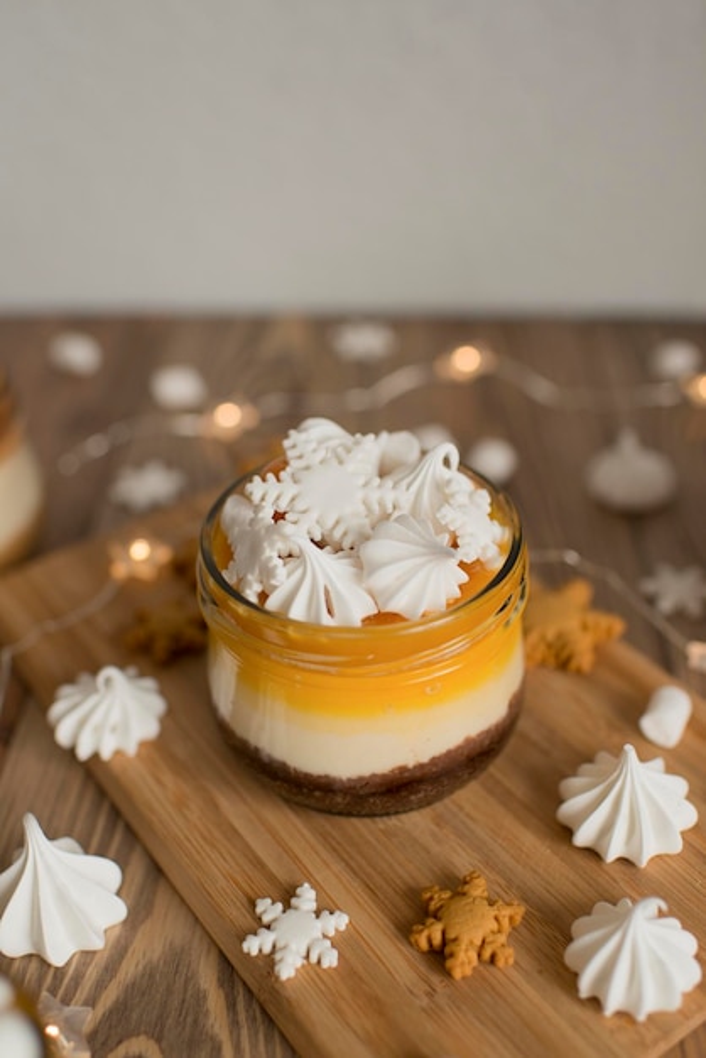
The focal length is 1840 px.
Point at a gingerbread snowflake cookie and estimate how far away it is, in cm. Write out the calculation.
Pixel: (467, 927)
Edge pixels: (416, 925), (517, 925)
Span in the image = 517 - 416 = 101 px
Physical span: about 2.5 cm
Distance = focal length * physical span / span in the image = 1840 * 2.5 / 101 = 45.5 cm
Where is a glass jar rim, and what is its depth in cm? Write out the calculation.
Pixel: (365, 627)
Edge pixels: (210, 573), (521, 560)
Span in the image = sqrt((521 - 210)^2 + (573 - 560)^2) = 311 px
Physical span: about 7.8 cm
Distance = focal length * physical span / span in the image = 1840 * 7.8 / 311 = 46.1 cm
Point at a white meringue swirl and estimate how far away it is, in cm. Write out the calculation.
Pixel: (625, 807)
Edge pixels: (559, 793), (696, 818)
Span in the image = sqrt((696 - 559)^2 + (818 - 793)^2) = 139 px
Physical span: about 3.6 cm
Distance = focal length * physical span / span in the image = 1840 * 3.6 / 139 = 47.7 cm
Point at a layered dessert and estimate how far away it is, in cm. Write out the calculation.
Pixel: (365, 619)
Edge pixels: (348, 433), (382, 812)
Span in the image = sqrt((382 - 348)^2 + (812 - 433)^2) = 381 px
Physical span: about 9.7 cm
Distance = focal length * physical span / span in the image = 1840 * 9.7 / 381 = 46.8 cm
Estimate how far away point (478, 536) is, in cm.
46.6
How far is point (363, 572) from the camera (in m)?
0.454
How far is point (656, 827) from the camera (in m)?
0.475
